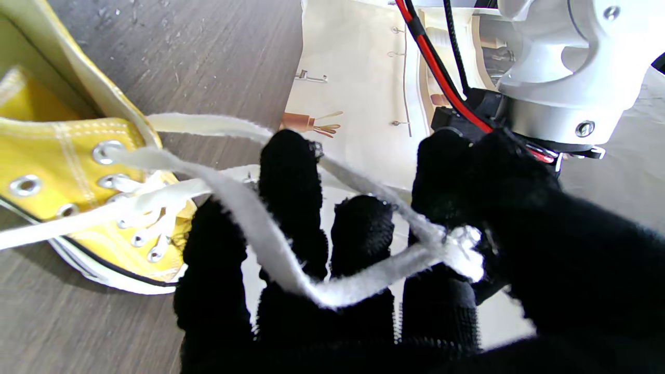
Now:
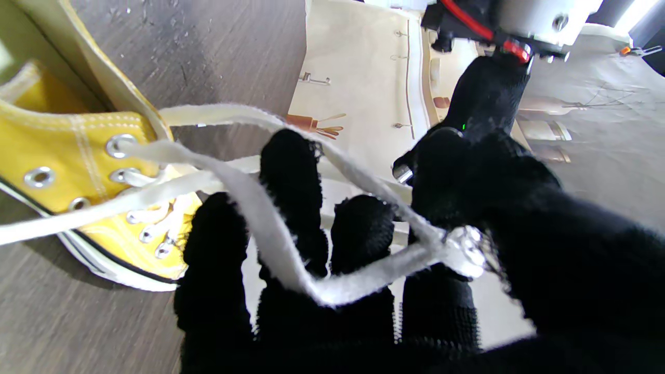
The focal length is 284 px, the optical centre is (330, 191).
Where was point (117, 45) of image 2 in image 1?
[107, 47]
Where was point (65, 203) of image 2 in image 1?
[53, 210]
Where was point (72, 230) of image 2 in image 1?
[62, 237]
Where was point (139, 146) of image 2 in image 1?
[126, 152]
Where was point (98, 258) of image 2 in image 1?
[89, 264]
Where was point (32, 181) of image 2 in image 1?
[19, 189]
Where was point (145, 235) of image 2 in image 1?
[137, 239]
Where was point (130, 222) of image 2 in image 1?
[121, 227]
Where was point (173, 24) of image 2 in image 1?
[164, 25]
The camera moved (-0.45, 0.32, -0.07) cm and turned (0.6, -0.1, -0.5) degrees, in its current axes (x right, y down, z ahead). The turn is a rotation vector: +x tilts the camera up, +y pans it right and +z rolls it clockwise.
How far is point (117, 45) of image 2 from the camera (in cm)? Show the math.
Match in image 1: (107, 47)
Lens distortion: small
Without the rotation = (107, 47) rotated by (-0.6, 0.1, 0.5) degrees = (110, 49)
Parallax in x = 110 - 117 = -7 px, too small to triangulate
Depth ≈ 18.3 cm
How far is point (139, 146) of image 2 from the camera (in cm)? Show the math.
Match in image 1: (126, 152)
Lens distortion: small
Without the rotation = (126, 152) rotated by (-0.6, 0.1, 0.5) degrees = (127, 153)
Parallax in x = 127 - 139 = -12 px
Pixels from centre = 127 - 330 = -203 px
Depth = (focal length × move right - pixels from centre × move ahead) / parallax = (284 × (-0.45) - (-203) × (-0.07)) / (-12) = (-127.8 - 14.21) / (-12) = -142.01 / (-12) = 11.8 cm
